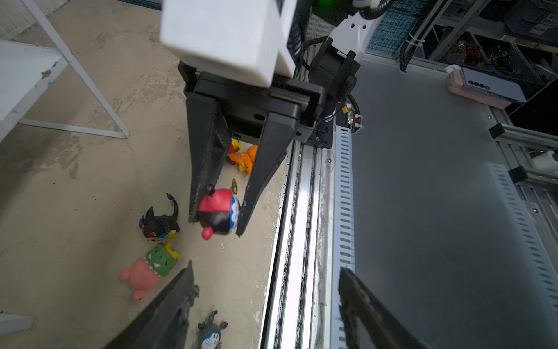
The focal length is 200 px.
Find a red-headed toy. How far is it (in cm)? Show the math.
Position in the image: (219, 206)
Edge pixels: (198, 209), (237, 219)
Span in pixels = √((237 − 198)² + (219 − 209)²) = 40 px
Physical span ≈ 2.6 cm
Distance from the camera = focal length × physical span ÷ span in pixels = 200 × 2.6 ÷ 40 = 13.0 cm
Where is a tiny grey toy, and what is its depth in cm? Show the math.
Position in the image: (210, 330)
Edge pixels: (199, 329), (223, 329)
Span in pixels = 223 − 199 = 24 px
Physical span ≈ 3.0 cm
Distance from the camera = focal length × physical span ÷ span in pixels = 200 × 3.0 ÷ 24 = 25.0 cm
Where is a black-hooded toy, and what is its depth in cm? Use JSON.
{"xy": [159, 228], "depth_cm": 27.2}
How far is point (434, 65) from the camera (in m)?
0.63
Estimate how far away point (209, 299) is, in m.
0.29
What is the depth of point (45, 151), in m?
0.36
